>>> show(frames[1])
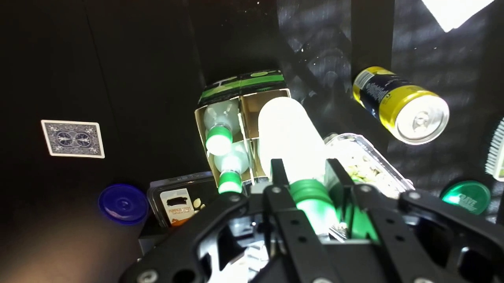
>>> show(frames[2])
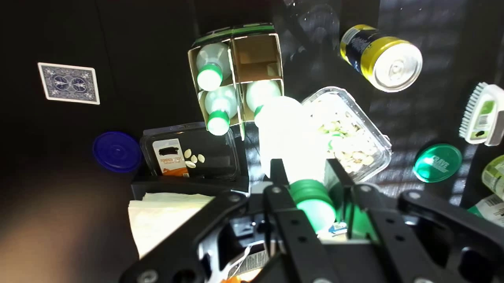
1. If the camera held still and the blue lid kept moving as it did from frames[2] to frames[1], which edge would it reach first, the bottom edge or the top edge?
The bottom edge.
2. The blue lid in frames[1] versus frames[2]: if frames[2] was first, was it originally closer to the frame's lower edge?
No.
